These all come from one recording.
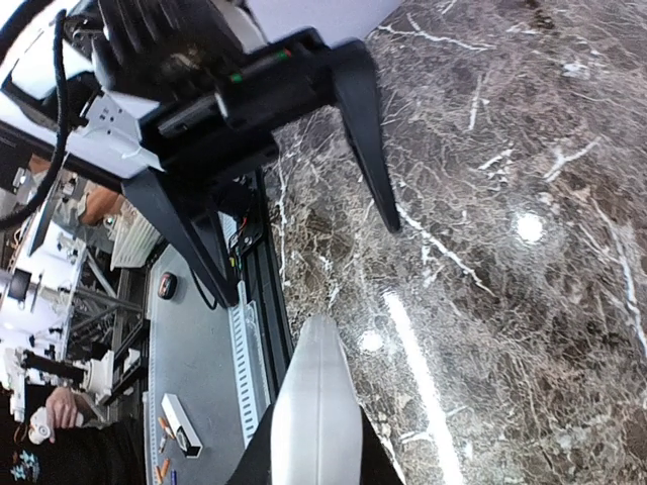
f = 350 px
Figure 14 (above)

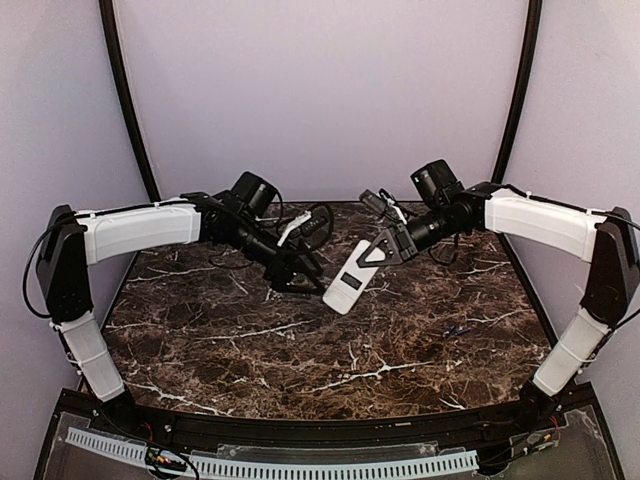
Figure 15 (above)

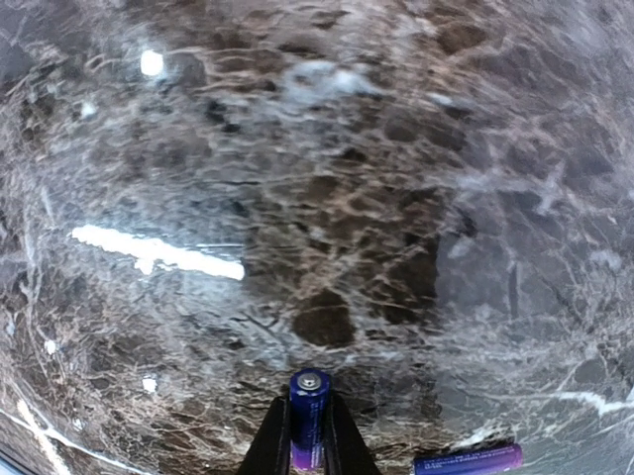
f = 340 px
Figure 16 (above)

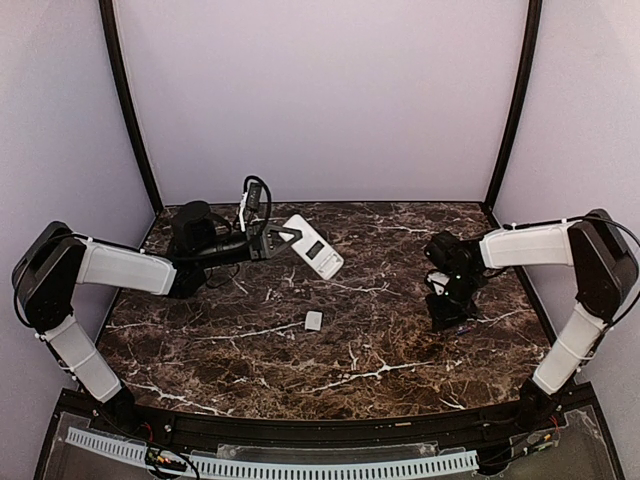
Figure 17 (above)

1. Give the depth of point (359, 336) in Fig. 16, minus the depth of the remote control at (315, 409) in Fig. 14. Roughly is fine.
2 cm
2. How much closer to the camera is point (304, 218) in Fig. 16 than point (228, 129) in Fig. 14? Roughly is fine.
9 cm
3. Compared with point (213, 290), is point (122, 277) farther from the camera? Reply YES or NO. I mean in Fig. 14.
YES
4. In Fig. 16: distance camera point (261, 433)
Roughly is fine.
7 cm
